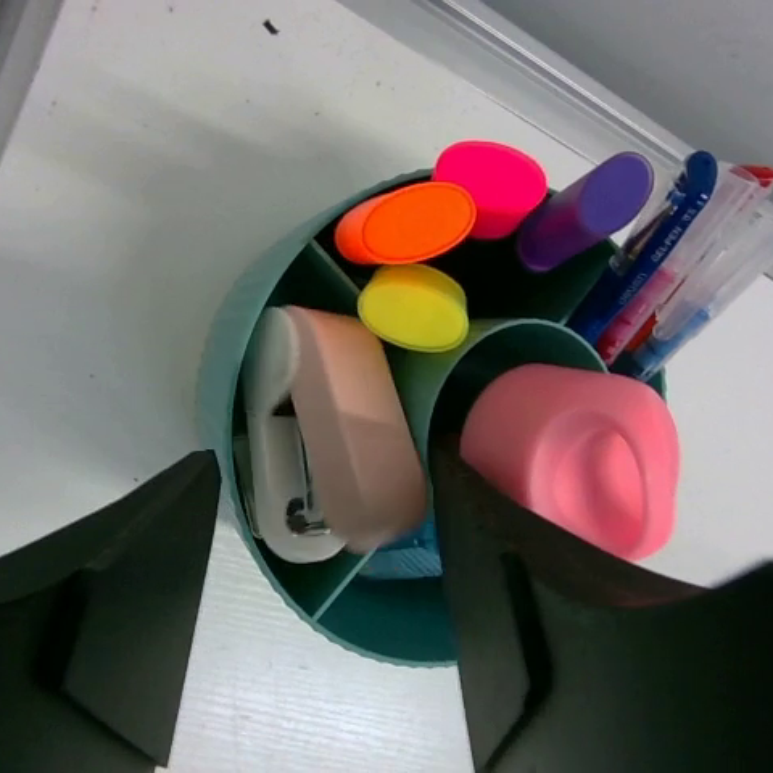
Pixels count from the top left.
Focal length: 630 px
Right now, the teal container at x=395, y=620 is three inches from the gripper tips.
